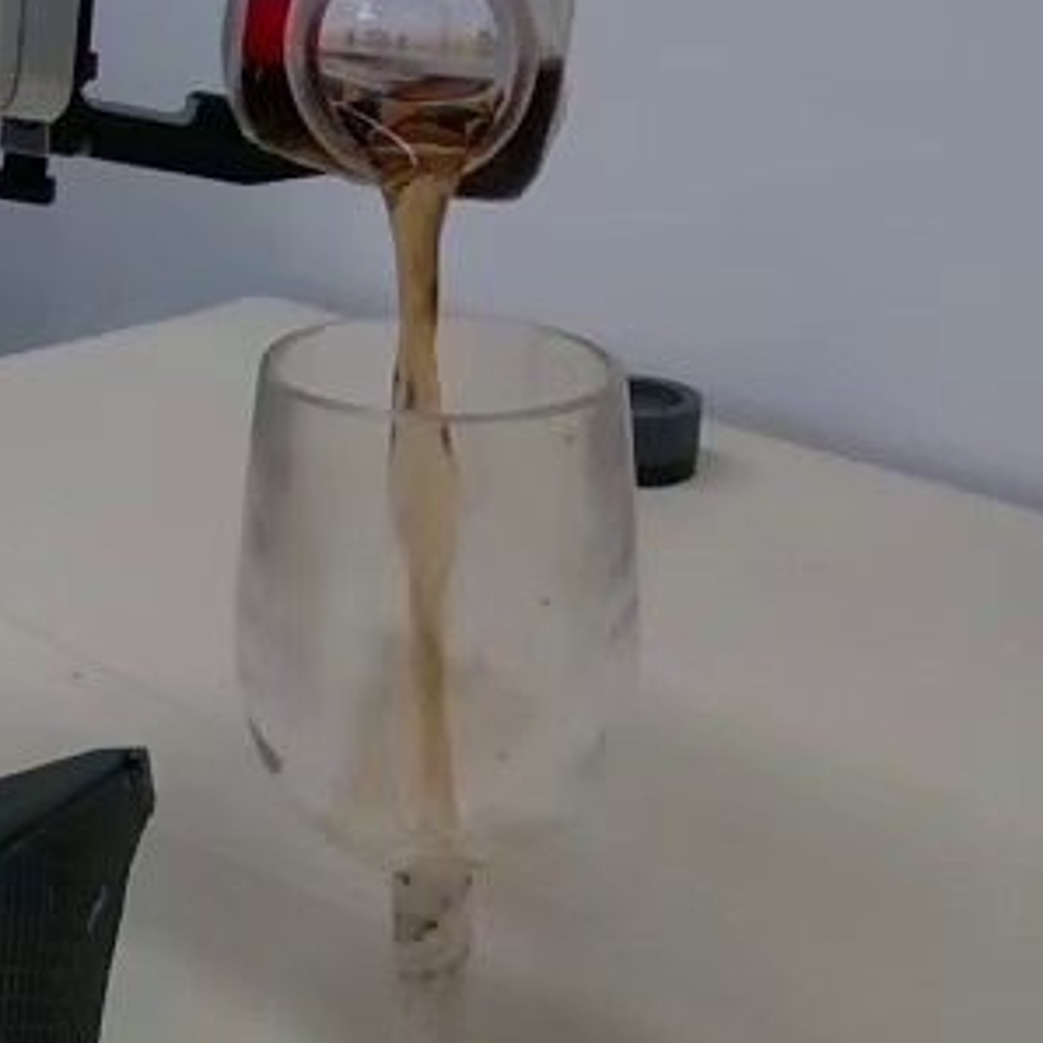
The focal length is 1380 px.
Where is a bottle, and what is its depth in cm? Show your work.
Pixel: (390, 29)
Endpoints: (230, 2), (562, 88)
Apparent size = sqrt((562 - 230)**2 + (88 - 2)**2) = 343 px
Real size ~ 5.5 cm
Distance = focal length * real size / apparent size = 1380 * 5.5 / 343 = 22.1 cm
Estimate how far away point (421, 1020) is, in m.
0.265
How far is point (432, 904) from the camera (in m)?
0.243
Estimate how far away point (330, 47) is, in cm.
21.3
